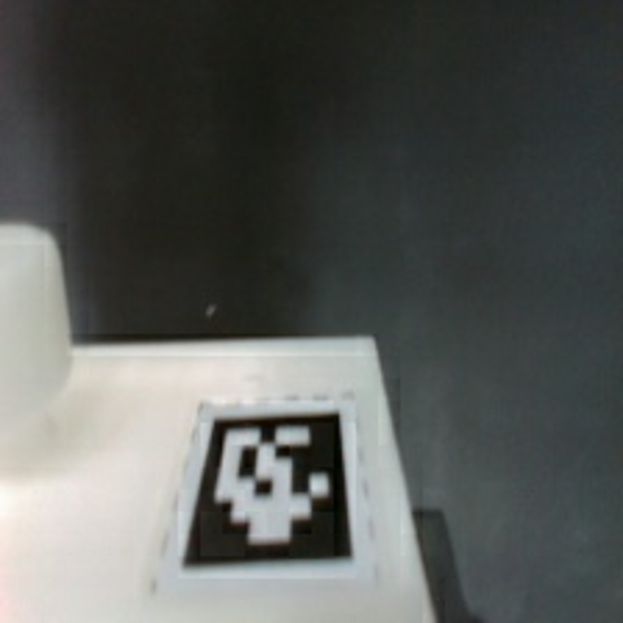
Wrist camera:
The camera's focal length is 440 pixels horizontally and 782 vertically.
### How far would I have to move to get from point [463, 346] to point [115, 318] in a straight line in millimetres?
111 mm.

### How far back from the lens is point [507, 148] in millimetres?
133 mm.

### Are the camera and point [212, 290] more than 300 mm apart?
No.

### Quick one: depth of point [451, 209] in millimetres?
136 mm.

